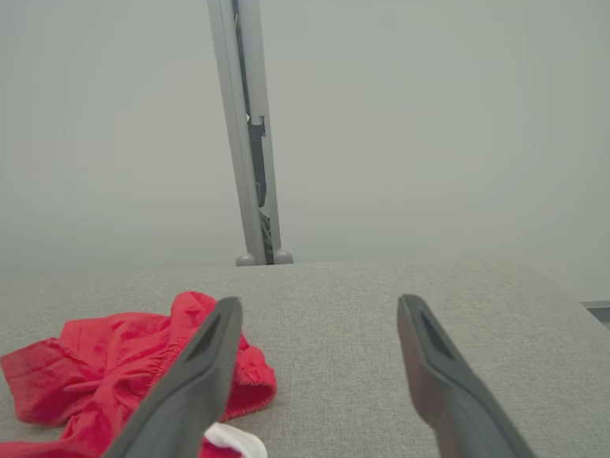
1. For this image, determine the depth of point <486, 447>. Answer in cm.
Somewhere near 6.4 cm.
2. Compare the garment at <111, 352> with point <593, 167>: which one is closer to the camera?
It's the garment at <111, 352>.
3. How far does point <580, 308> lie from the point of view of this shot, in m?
I'd say 0.404 m.
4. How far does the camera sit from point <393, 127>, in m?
I'd estimate 0.692 m.
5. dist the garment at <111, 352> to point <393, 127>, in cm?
Estimated: 56.8 cm.
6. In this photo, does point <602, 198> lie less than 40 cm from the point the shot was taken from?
Nope
